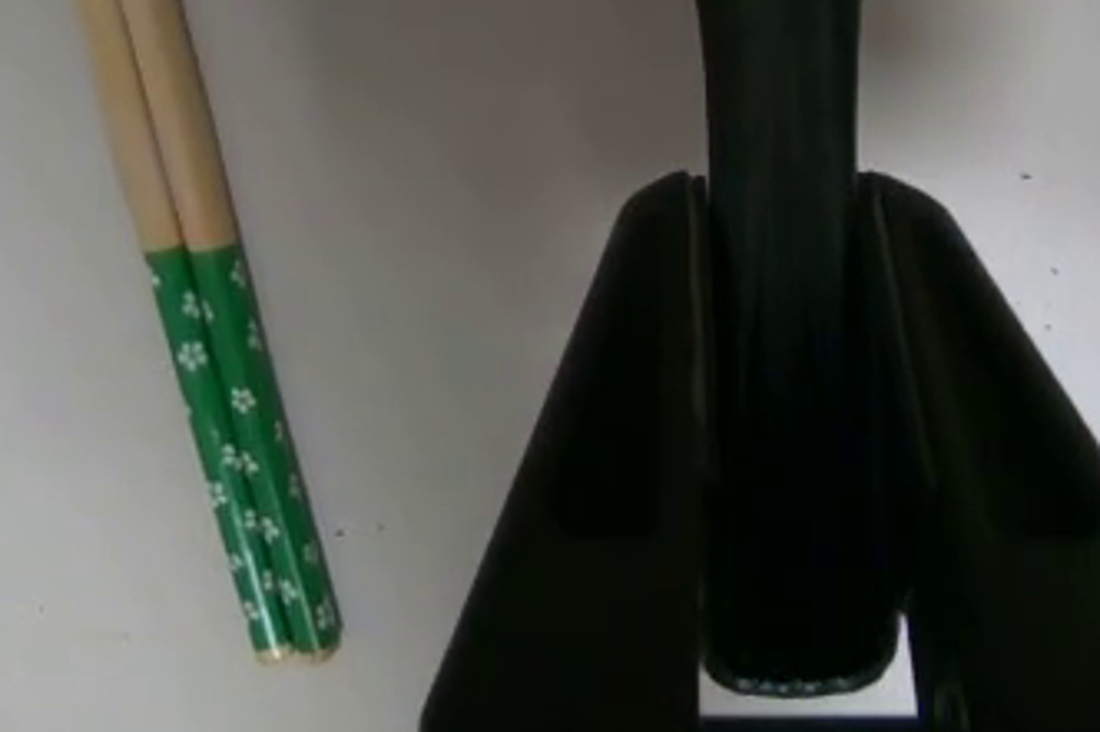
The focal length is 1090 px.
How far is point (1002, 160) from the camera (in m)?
0.171
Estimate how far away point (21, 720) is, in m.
0.195
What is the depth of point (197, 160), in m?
0.167
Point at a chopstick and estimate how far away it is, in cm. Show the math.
Pixel: (246, 389)
Endpoints: (117, 160), (213, 136)
Apparent size = sqrt((213 - 117)^2 + (160 - 136)^2) = 99 px
Physical size ≈ 1.5 cm
Depth = focal length * physical size / apparent size = 1090 * 1.5 / 99 = 16.5 cm
